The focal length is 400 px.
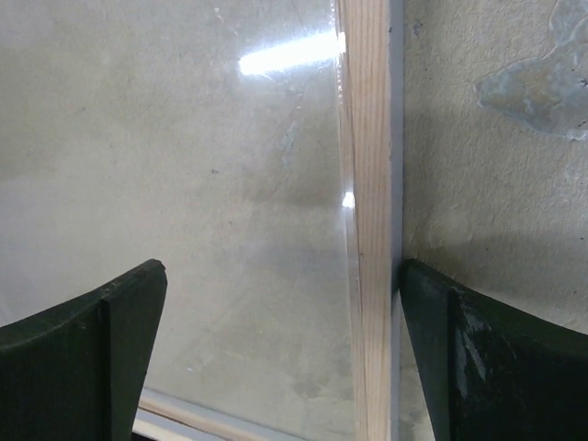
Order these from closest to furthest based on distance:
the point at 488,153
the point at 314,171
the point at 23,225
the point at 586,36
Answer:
the point at 586,36 < the point at 488,153 < the point at 314,171 < the point at 23,225

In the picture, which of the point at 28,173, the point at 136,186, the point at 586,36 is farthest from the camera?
the point at 28,173

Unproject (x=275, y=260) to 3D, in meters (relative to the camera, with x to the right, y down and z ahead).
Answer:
(-0.008, 0.018, 0.178)

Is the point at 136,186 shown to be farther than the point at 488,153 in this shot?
Yes

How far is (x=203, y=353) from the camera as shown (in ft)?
0.756

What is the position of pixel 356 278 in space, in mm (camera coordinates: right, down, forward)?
(25, 24, 164)

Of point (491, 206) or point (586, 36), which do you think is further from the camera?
point (491, 206)

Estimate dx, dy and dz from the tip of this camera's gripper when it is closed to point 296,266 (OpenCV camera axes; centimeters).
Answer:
(0.6, 0.3, 2.5)

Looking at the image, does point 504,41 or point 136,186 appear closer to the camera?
point 504,41

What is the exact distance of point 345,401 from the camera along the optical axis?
201 millimetres

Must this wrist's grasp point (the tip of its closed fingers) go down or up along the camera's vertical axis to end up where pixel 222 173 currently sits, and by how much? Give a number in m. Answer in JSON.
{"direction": "up", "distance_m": 0.038}

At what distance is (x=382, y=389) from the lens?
171 mm

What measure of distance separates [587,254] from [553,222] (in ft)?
0.048

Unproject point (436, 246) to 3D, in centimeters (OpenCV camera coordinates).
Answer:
(5.2, 0.9, 14.5)

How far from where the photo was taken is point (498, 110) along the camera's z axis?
0.388ft

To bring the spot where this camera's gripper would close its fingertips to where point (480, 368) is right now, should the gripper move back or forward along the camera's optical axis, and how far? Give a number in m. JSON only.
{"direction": "back", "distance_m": 0.061}

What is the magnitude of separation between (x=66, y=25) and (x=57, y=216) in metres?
0.109

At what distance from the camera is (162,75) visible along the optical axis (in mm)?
157

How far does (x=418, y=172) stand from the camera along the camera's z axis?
0.135 m

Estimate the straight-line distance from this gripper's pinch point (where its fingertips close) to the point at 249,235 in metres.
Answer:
0.033

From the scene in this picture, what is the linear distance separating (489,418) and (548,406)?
22 mm

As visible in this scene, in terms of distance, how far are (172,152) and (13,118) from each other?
0.100m

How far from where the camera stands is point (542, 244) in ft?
0.428

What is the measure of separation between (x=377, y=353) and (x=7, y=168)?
0.737ft

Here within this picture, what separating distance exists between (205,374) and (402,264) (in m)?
0.152

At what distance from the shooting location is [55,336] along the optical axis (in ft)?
0.254

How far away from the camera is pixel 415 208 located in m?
0.141
